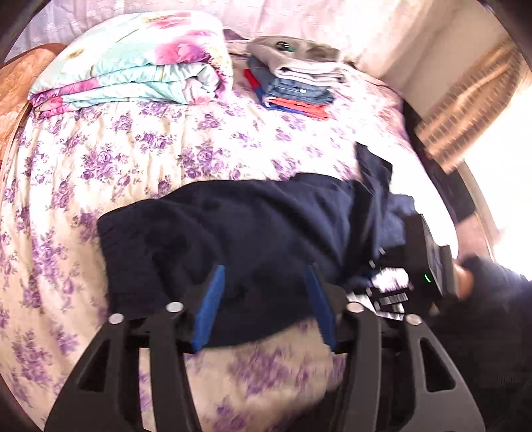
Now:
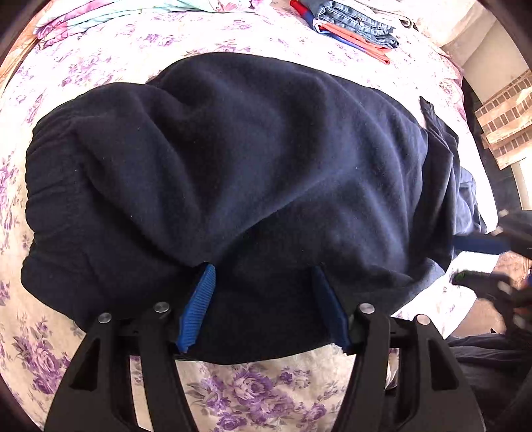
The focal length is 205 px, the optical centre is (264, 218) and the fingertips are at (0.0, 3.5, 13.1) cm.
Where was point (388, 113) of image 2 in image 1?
[314, 193]
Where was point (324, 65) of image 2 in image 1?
[274, 147]
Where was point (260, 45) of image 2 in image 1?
[228, 144]
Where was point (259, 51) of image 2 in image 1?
[228, 152]
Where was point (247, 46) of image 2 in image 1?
[219, 148]
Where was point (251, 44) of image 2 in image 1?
[222, 145]
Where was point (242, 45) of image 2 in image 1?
[216, 147]
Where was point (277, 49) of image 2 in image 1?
[240, 143]
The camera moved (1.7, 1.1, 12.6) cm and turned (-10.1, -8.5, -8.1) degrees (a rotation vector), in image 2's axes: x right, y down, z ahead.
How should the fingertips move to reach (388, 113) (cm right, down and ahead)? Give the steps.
Match in image 1: (314, 193)
Lens distortion: too large to triangulate
Estimated depth ≈ 13.9 cm
Right of the camera ≈ 11.0 cm
Down from the camera ≈ -9.4 cm
Offset = (right, down, depth) − fingertips = (11.0, -9.4, 13.9) − (0.0, 3.5, 13.1) = (11.0, -12.9, 0.8) cm
If I closed now, would that point be between the fingertips? no
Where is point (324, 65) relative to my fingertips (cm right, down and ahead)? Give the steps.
Match in image 1: (274, 147)
Lens distortion: too large to triangulate
Estimated depth ≈ 19.6 cm
Right of the camera ≈ 7.5 cm
Down from the camera ≈ -19.4 cm
Offset = (right, down, depth) − fingertips = (7.5, -19.4, 19.6) − (0.0, 3.5, 13.1) = (7.5, -22.9, 6.5) cm
If I closed now, would that point be between the fingertips? no
